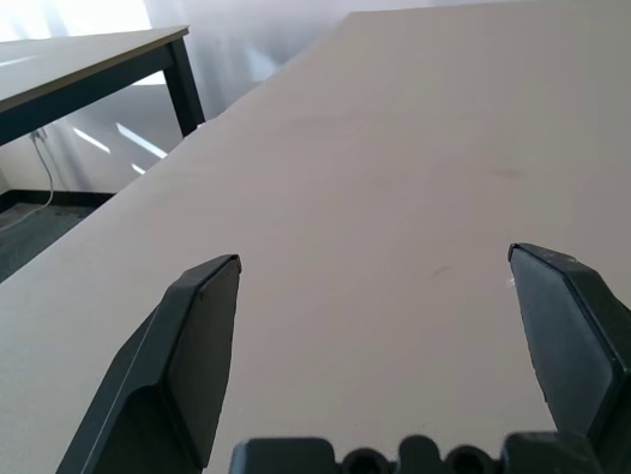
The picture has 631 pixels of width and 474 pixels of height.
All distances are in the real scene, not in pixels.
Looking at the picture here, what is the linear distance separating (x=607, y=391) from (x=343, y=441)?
11.2 cm

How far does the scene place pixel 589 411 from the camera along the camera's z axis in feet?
0.26

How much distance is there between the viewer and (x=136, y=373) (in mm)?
79

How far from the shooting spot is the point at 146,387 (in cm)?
7.6

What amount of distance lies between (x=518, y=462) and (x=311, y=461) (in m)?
0.03

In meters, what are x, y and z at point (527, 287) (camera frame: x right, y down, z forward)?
(0.050, 0.012, 0.108)

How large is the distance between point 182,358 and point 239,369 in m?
0.12

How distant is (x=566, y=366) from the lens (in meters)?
0.09

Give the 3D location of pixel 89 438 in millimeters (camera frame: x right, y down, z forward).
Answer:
(-33, 29, 70)

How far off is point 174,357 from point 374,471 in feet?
0.13

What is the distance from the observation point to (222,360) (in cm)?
10.8

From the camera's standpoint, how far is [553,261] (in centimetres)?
9.9

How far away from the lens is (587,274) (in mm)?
91

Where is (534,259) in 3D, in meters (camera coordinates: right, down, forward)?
(0.050, 0.005, 0.105)

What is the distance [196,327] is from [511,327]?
156mm

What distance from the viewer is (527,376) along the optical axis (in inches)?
7.05

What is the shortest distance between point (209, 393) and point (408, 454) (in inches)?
1.97

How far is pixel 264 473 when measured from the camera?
0.200 ft

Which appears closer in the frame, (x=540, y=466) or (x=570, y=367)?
(x=540, y=466)
